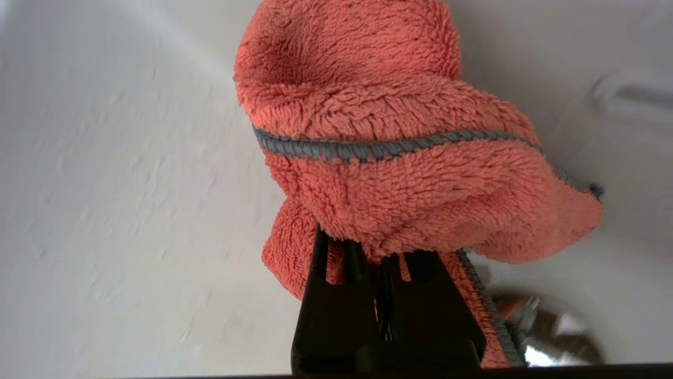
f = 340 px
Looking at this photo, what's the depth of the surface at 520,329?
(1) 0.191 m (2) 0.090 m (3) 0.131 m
1
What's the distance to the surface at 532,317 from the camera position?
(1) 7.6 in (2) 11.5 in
1
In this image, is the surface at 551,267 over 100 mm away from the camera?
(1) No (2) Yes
2
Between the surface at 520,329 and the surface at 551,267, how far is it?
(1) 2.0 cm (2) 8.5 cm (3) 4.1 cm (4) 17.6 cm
3
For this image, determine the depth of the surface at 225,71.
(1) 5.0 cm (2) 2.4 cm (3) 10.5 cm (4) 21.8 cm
4
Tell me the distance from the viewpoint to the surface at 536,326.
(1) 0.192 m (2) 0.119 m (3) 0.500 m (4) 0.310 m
1
